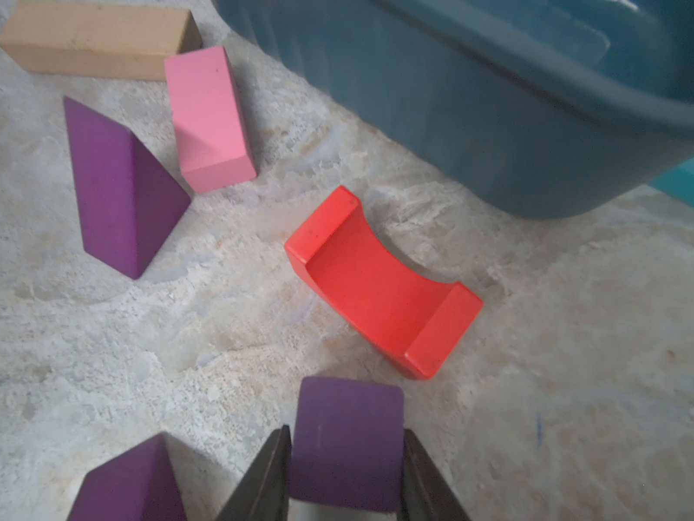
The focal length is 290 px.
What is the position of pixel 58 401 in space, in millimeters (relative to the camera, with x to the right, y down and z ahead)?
(-111, 50, 108)

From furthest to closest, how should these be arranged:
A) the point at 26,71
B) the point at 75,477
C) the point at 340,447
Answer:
the point at 26,71, the point at 75,477, the point at 340,447

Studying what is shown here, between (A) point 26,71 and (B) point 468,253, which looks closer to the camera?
(B) point 468,253

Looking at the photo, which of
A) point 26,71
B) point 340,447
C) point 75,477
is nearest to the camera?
point 340,447

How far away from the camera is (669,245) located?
129 mm

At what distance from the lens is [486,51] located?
73 mm

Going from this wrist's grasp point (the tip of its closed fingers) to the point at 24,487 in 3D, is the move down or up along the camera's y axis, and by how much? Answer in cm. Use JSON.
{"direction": "down", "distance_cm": 2.1}

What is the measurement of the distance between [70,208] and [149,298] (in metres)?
0.06

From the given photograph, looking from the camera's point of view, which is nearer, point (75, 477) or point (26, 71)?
point (75, 477)

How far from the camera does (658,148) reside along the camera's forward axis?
7.1cm

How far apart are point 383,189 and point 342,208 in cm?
4.3

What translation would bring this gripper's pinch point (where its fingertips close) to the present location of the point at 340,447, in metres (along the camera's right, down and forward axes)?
(-0.001, -0.007, -0.016)

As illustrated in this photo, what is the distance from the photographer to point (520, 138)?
8.8 cm

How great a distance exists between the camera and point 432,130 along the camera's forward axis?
0.11 m

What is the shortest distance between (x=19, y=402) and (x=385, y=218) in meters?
0.16

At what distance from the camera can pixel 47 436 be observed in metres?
0.10

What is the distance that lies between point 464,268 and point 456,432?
0.06 meters

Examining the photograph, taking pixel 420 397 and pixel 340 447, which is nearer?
pixel 340 447

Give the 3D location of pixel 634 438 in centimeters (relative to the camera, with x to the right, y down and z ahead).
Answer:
(10.6, 6.1, 10.6)

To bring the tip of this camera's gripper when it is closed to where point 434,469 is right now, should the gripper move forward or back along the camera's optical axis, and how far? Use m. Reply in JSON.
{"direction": "back", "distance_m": 0.021}

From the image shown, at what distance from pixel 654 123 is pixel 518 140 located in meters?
0.03

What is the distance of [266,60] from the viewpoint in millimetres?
160

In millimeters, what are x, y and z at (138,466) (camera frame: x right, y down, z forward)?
(-71, 65, 96)

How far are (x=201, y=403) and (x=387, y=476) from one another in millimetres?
74

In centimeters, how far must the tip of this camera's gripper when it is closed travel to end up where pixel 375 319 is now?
3.8

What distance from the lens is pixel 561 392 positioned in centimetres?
11.0

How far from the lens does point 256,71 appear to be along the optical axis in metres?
0.16
